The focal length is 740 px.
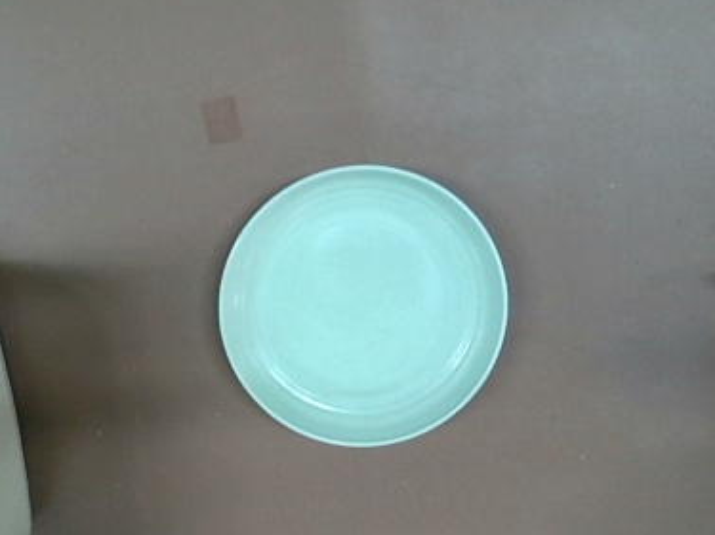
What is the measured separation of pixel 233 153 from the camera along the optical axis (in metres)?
0.515

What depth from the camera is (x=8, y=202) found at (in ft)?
1.672

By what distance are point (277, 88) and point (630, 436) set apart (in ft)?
1.189

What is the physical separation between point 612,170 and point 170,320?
327mm

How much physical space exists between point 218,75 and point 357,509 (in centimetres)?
33.7

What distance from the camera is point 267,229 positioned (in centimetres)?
50.9

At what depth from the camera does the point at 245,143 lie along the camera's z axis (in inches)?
20.26

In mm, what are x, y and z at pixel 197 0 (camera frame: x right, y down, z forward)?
(-107, -177, 498)

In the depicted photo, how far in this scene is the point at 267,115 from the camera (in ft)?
1.682

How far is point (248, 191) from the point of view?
20.46 inches

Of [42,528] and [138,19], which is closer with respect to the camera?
[138,19]

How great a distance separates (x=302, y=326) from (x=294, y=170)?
0.361 feet

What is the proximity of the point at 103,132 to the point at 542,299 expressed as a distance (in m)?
0.331

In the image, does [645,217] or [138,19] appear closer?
[138,19]

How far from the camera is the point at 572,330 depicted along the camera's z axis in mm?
550

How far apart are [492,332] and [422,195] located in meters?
0.108

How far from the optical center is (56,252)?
51.8cm

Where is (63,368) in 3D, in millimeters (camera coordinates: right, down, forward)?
(-220, 75, 531)

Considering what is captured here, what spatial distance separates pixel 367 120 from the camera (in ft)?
1.698

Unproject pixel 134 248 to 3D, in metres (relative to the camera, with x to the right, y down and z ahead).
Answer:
(-0.160, -0.014, 0.521)
